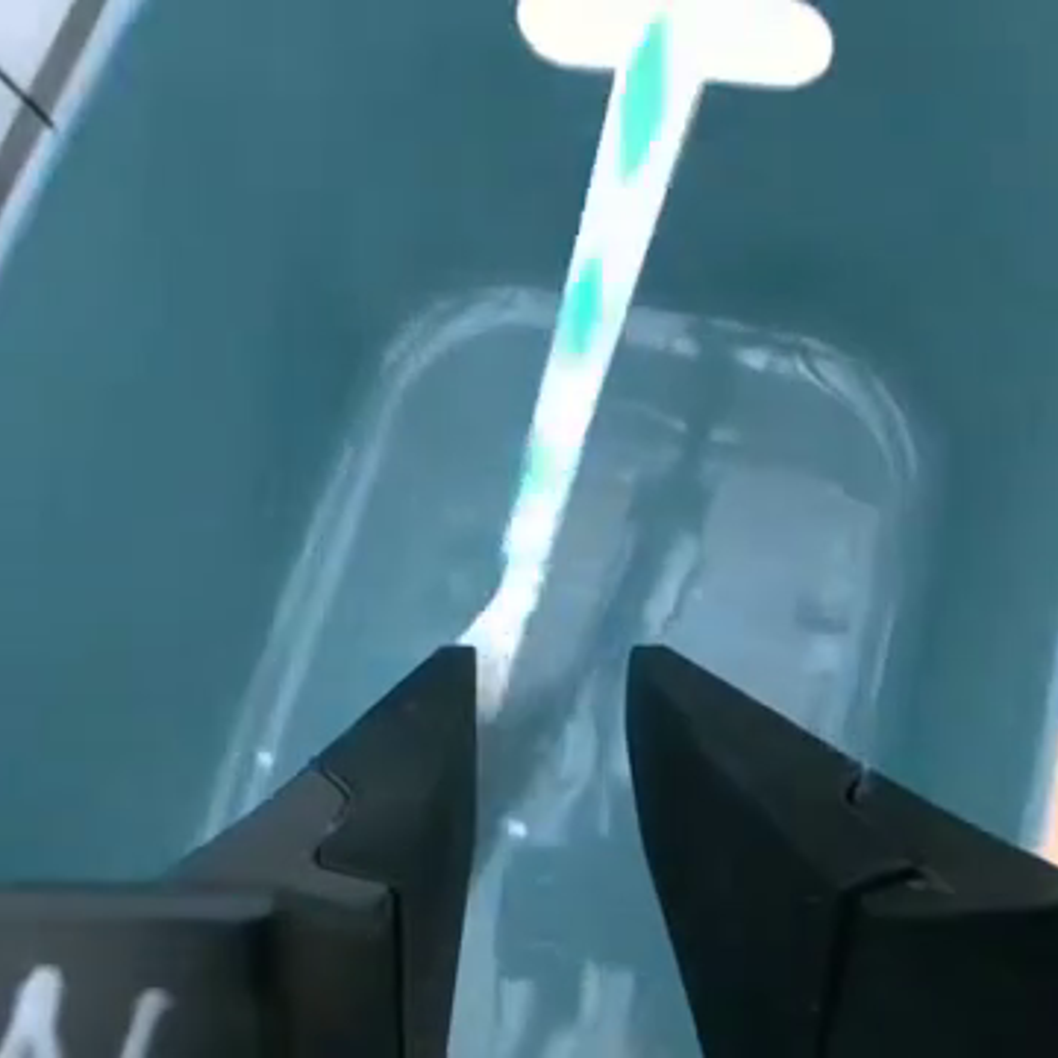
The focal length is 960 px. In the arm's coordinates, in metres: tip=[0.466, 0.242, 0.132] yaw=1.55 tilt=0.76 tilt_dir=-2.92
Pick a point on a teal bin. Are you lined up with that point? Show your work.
Teal bin: at (151, 545)
Spot straight below the gripper: (632, 811)
Error right in the picture ≈ -0.094 m
Error up in the picture ≈ 0.051 m
Picture right, in the arm's axes = (cos(yaw), sin(yaw)) = (cos(1.55), sin(1.55)) = (0.021, 1.000)
Picture up, in the arm's axes = (-sin(yaw), cos(yaw)) = (-1.000, 0.021)
Move = error right × picture right + error up × picture up = -0.094 × (0.021, 1.000) + 0.051 × (-1.000, 0.021) = (-0.053, -0.093) m
Goal = tip + move = (0.466, 0.242) + (-0.053, -0.093) = (0.413, 0.149) m
Length of the move = √((-0.053)² + (-0.093)²) = 0.107 m
Lined up (within 0.02 m)? 0.107 ≥ 0.02, so no
